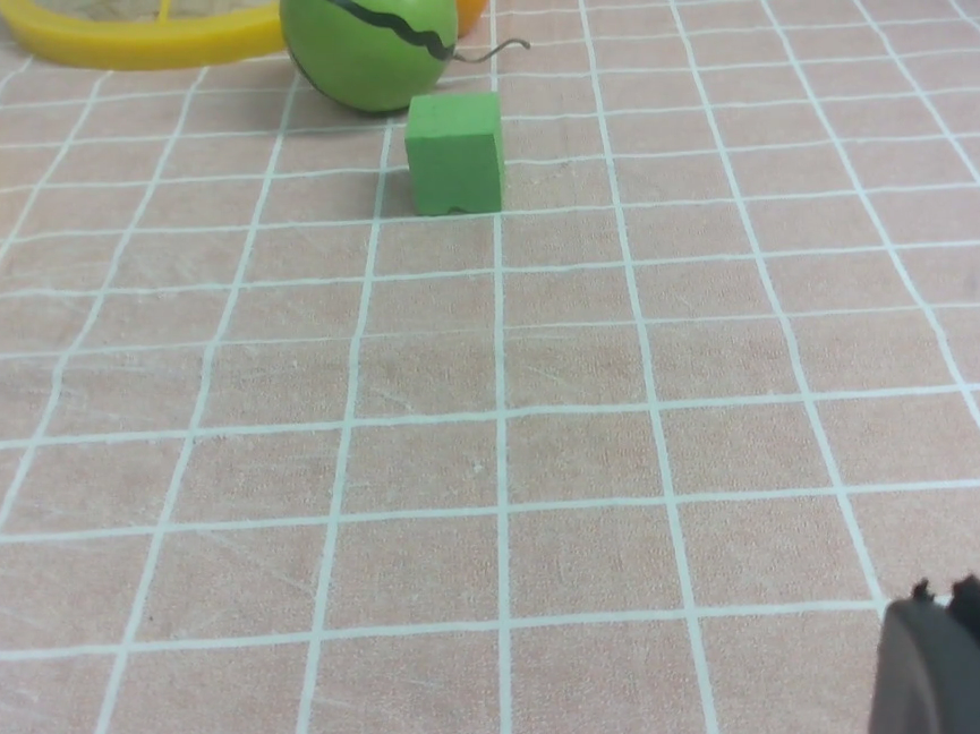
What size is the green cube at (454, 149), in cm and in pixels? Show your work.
Physical span ≈ 4.4 cm
Edges: (452, 94), (457, 210)
Span in the image = √((457 - 452)² + (210 - 94)²) = 116 px
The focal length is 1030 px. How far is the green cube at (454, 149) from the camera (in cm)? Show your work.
Depth = focal length · physical span / span in the image = 1030 · 4.4 / 116 = 39.1 cm
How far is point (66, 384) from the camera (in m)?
0.339
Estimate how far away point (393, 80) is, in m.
0.443
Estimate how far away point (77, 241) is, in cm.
40.1
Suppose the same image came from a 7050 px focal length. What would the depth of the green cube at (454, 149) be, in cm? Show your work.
Depth = focal length · physical span / span in the image = 7050 · 4.4 / 116 = 267.4 cm
